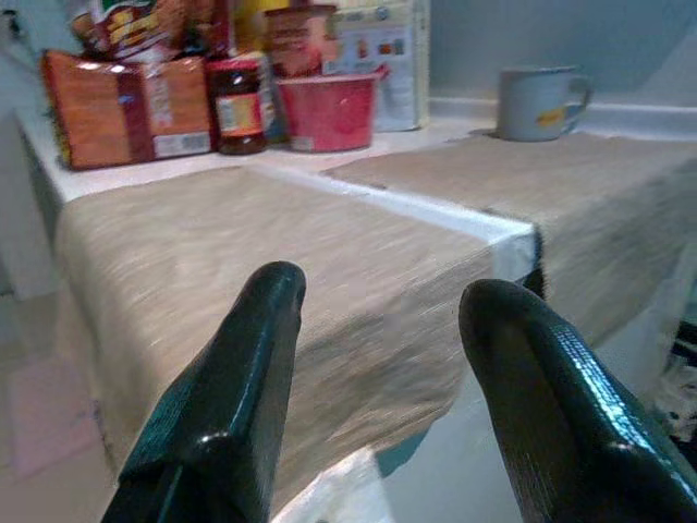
Of the pair pixel (x=380, y=17) and pixel (x=375, y=451), the one farther out is pixel (x=380, y=17).
From where the picture was taken, pixel (x=99, y=149) is about 51.0 centimeters away.
Pixel (x=535, y=172) sits 40.3 centimeters from the camera.
A string stretched from pixel (x=99, y=149) to pixel (x=162, y=404) would measure 54.2 centimeters.
The z-distance from the camera to pixel (x=162, y=404) is 6.2 centimeters.
Of pixel (x=63, y=102) and pixel (x=363, y=61), the one nearer the lens is pixel (x=63, y=102).
Going straight from pixel (x=63, y=102) to pixel (x=363, y=61) covers 37.5 centimeters.
